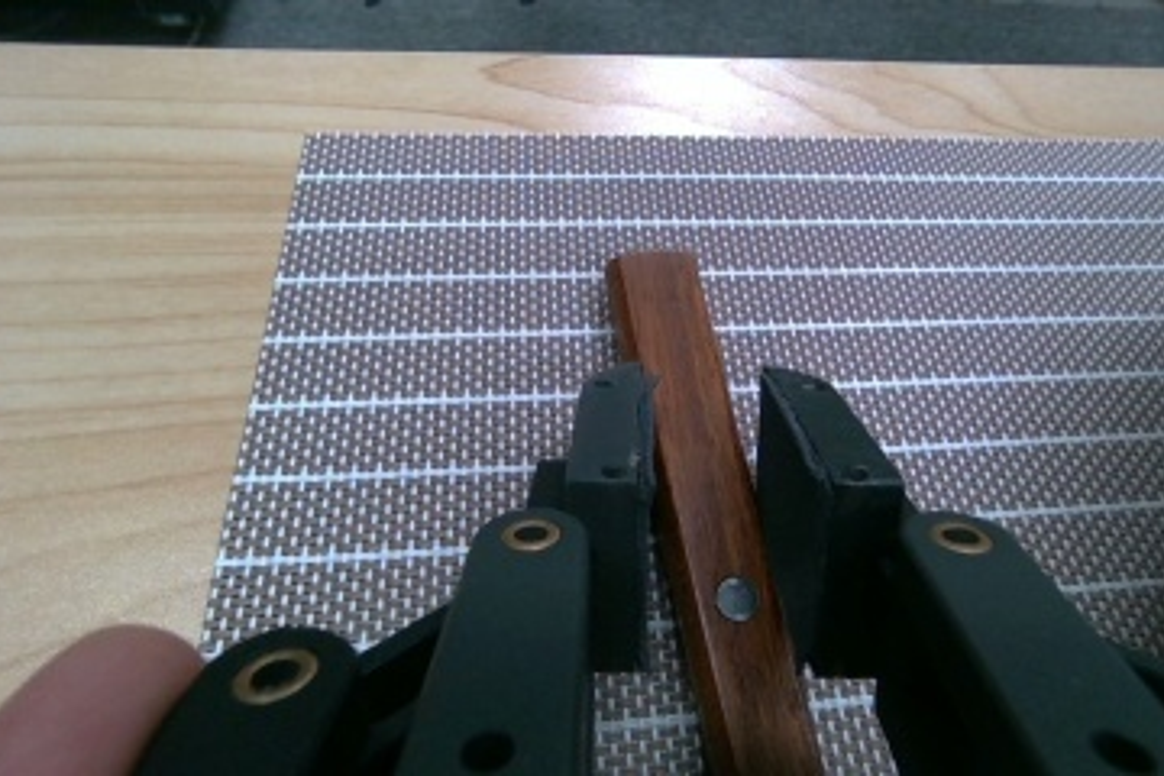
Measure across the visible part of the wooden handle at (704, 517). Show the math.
True size ≈ 1.2 cm
Edges: (662, 527), (753, 506)
Apparent size = sqrt((753 - 662)^2 + (527 - 506)^2) = 93 px
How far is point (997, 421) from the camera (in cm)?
12.5
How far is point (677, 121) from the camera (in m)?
0.158
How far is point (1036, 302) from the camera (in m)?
0.140
